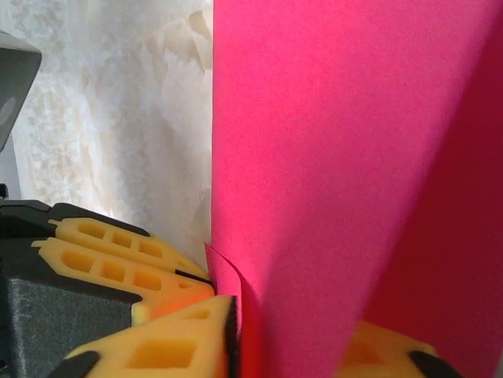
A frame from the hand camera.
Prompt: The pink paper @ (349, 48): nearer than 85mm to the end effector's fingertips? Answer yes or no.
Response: Yes.

